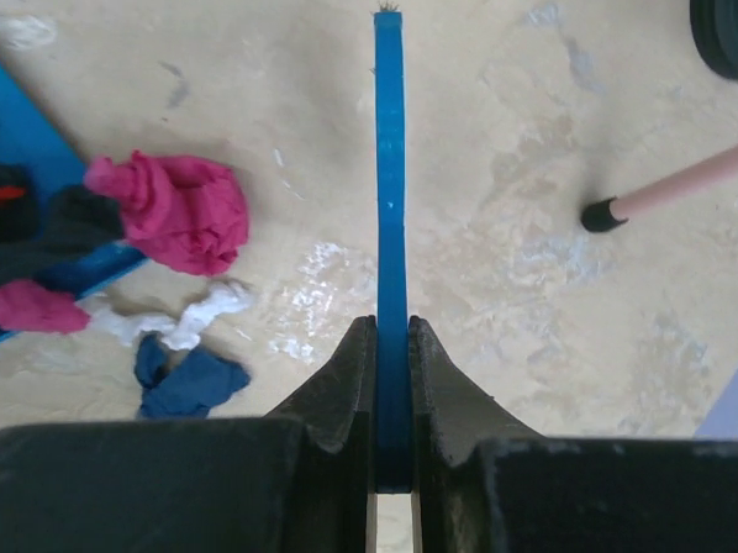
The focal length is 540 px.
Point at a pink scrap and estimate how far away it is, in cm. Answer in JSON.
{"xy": [175, 194], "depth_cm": 22.5}
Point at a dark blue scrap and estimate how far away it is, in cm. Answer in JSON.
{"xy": [183, 391], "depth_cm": 27.3}
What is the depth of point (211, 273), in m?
0.245
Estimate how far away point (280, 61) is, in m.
0.252
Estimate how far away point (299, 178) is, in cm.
27.5
